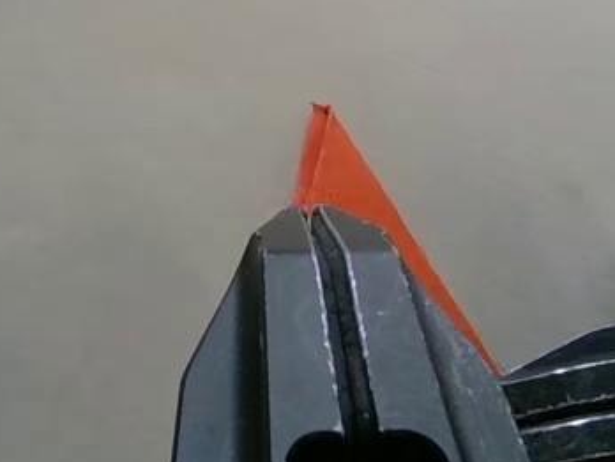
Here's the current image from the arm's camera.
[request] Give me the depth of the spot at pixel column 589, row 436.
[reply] About 11.8 centimeters.
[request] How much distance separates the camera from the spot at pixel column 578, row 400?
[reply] About 12.3 centimeters.
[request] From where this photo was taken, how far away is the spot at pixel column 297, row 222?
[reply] About 8.7 centimeters.
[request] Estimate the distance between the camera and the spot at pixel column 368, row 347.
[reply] About 6.6 centimeters.
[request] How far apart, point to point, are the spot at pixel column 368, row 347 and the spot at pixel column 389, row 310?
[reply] About 0.6 centimeters.
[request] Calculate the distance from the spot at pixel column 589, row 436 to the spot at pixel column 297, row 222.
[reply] About 6.6 centimeters.
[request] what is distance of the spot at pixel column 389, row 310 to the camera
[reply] About 7.0 centimeters.
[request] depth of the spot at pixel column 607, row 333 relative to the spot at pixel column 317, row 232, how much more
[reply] About 4.7 centimeters.
